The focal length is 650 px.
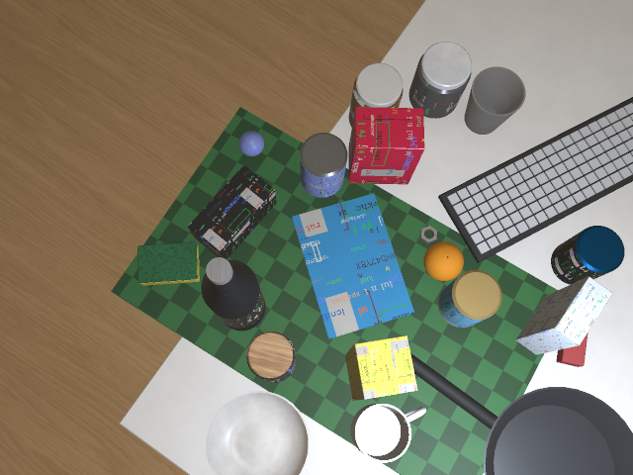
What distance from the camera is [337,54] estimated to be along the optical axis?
2.028 meters

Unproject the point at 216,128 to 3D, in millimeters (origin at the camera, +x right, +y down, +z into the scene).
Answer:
(-303, -330, 1958)

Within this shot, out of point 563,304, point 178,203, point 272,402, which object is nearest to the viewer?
point 563,304

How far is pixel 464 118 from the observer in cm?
114.2

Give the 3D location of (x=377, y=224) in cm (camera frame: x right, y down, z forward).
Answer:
(10.1, -2.2, 107.4)

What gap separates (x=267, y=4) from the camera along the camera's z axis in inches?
81.43

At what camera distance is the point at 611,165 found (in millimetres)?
1106

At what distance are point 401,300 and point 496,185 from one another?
25.7cm

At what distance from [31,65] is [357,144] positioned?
145.9cm

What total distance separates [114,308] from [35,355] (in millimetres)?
244

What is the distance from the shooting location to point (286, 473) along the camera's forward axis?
0.975 m

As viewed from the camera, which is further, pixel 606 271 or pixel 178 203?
pixel 178 203

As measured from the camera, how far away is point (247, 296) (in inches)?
33.47

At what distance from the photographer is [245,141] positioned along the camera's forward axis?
1.079m

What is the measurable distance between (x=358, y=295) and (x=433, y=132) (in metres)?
0.323

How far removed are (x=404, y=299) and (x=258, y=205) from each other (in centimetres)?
27.7

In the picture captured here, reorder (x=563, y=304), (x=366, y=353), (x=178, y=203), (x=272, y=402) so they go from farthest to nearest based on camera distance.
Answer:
(x=178, y=203), (x=272, y=402), (x=563, y=304), (x=366, y=353)

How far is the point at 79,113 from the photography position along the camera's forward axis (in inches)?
77.24

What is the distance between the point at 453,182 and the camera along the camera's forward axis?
3.648ft

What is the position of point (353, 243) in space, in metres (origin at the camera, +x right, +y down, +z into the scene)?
(0.061, 0.011, 1.065)

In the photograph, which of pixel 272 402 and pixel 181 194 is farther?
pixel 181 194

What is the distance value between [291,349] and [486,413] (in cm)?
31.4
